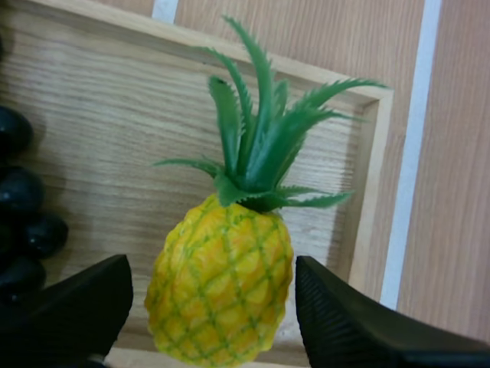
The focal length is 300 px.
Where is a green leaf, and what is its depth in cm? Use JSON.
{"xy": [222, 92], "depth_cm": 10.8}
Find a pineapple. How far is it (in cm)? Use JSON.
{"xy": [217, 297], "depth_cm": 10.2}
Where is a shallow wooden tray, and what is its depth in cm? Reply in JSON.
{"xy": [108, 80], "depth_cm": 14.9}
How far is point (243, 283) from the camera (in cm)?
10.3
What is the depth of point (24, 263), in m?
0.116
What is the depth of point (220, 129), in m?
0.115
